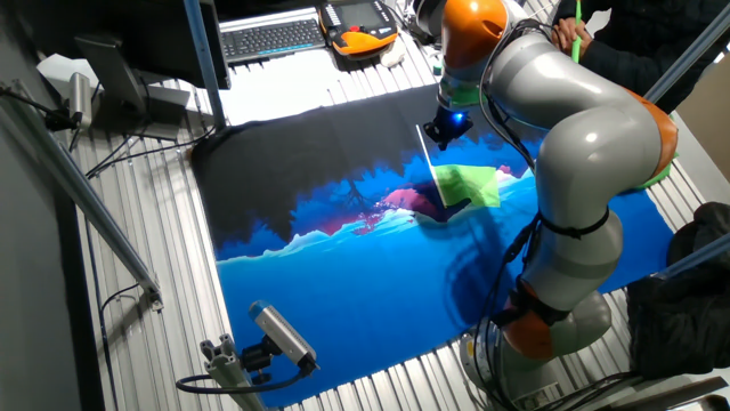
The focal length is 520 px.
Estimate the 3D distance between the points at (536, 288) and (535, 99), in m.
0.33
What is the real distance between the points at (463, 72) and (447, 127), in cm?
19.8
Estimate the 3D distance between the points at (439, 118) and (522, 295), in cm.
48.1
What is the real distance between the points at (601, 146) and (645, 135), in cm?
7.1
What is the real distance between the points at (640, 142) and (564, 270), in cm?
25.1
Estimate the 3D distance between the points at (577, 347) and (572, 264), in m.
0.20
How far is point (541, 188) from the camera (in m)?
0.81
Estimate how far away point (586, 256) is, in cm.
84.8
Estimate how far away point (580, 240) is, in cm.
83.0
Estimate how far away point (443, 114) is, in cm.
122.0
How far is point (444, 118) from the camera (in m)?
1.22
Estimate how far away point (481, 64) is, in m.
1.05
